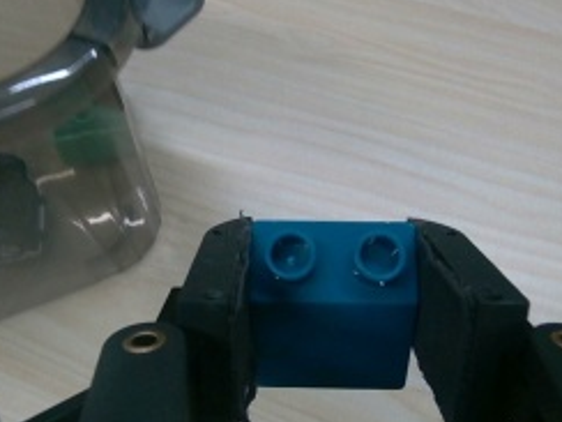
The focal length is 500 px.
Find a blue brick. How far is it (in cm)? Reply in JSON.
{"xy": [330, 300], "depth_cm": 8.9}
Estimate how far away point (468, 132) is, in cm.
25.5
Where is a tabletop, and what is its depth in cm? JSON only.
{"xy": [537, 98], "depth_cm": 26.4}
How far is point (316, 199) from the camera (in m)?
0.238
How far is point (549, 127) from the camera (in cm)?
25.5
